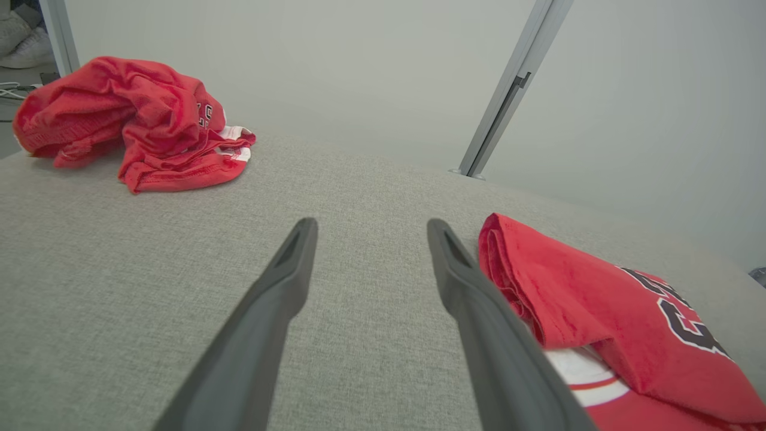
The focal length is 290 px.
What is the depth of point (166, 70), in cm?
26.1
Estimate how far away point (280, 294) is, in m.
0.07
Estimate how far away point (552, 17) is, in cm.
56.3
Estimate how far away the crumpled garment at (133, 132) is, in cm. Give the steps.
Physical span ≈ 11.1 cm
Edge pixels: (118, 178), (157, 62)
Span in pixels = √((157 − 118)² + (178 − 62)²) = 122 px
Depth = focal length × physical span ÷ span in pixels = 290 × 11.1 ÷ 122 = 26.4 cm
